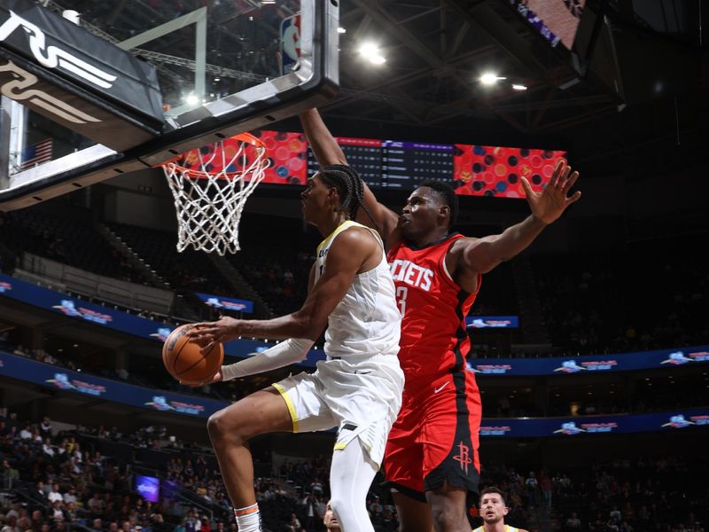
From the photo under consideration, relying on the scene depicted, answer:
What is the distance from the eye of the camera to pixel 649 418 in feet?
86.0

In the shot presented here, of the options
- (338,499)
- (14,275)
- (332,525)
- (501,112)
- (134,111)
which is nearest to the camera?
(338,499)

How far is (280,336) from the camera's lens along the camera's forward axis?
3895 millimetres

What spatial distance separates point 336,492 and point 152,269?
23725mm

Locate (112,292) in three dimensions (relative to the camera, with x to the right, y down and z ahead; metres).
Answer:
(-6.59, 0.71, 24.67)

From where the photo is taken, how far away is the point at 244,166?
37.1 ft

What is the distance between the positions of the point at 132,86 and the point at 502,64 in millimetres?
18934

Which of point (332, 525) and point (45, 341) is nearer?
point (332, 525)

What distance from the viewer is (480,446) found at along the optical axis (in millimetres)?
28750

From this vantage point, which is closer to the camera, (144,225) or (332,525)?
(332,525)

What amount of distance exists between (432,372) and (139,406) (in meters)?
19.7

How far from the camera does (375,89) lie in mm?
24375

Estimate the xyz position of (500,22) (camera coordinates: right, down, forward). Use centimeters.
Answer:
(210, -351, 1304)

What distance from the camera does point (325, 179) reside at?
13.7ft

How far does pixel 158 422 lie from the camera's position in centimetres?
2569

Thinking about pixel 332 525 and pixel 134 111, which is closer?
pixel 134 111

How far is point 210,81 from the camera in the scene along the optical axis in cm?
447

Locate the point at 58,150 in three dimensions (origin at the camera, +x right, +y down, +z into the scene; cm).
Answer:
(-160, -62, 486)

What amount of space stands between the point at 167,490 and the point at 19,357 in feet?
17.1

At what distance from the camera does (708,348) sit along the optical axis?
83.1 ft

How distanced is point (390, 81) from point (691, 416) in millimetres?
12557

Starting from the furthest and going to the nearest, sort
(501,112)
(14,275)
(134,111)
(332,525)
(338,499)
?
1. (501,112)
2. (14,275)
3. (332,525)
4. (134,111)
5. (338,499)

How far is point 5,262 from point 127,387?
168 inches
